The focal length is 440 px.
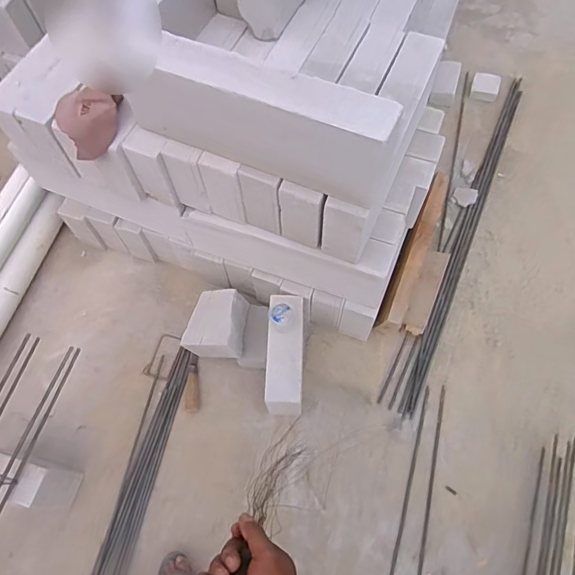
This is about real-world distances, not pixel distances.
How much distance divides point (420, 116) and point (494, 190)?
690 millimetres

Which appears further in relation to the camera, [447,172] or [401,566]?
[447,172]

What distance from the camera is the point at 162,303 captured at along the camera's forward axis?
172.4 cm

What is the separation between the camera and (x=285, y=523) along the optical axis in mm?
1313

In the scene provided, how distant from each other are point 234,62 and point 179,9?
1.536 feet

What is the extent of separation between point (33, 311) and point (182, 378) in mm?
694

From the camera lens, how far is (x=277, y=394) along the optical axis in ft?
4.295

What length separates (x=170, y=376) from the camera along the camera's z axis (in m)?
1.551

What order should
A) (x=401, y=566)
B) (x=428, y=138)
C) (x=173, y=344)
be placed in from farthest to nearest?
(x=173, y=344), (x=428, y=138), (x=401, y=566)

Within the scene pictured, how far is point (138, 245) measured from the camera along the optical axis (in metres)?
1.705

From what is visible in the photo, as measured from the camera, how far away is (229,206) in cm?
122.8

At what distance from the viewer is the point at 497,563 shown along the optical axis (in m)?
1.238

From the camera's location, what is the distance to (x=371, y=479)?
4.448 ft

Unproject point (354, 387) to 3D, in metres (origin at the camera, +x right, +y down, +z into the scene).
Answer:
(0.233, 0.353, 1.513)

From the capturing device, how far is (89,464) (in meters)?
1.446

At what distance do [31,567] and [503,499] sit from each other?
4.900ft

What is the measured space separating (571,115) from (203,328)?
2.058 m

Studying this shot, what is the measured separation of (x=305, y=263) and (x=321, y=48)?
612 mm

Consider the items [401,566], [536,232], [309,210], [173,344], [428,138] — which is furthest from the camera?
[536,232]

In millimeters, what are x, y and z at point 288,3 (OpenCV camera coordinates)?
(2, -846, 1376)

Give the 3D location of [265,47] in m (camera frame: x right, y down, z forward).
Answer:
(-0.065, -0.687, 1.313)

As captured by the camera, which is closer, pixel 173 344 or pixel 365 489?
pixel 365 489

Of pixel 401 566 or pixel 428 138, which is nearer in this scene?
pixel 401 566
